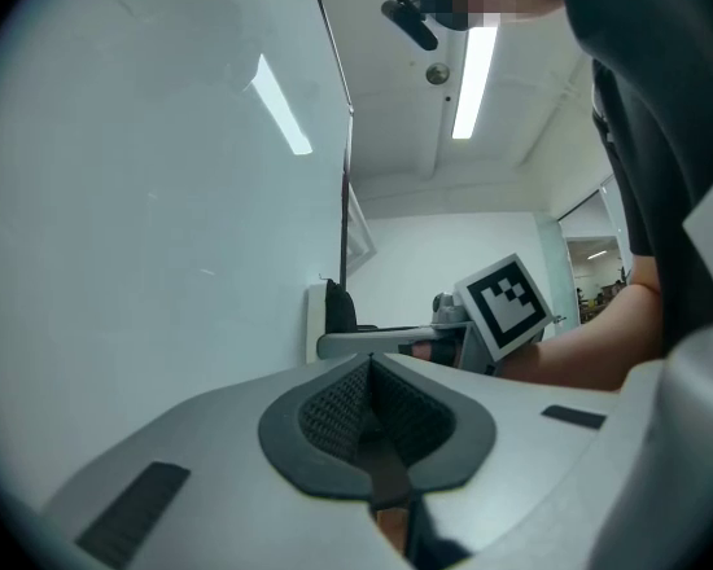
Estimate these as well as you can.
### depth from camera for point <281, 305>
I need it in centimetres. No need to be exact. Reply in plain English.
Somewhere near 17 centimetres.

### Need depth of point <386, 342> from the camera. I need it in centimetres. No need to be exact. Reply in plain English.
It's about 15 centimetres away.

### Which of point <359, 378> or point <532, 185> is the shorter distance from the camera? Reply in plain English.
Point <359, 378> sits closer.

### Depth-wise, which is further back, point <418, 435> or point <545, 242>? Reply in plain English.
Point <545, 242> is more distant.

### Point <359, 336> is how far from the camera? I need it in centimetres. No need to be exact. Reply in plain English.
It's 16 centimetres away.

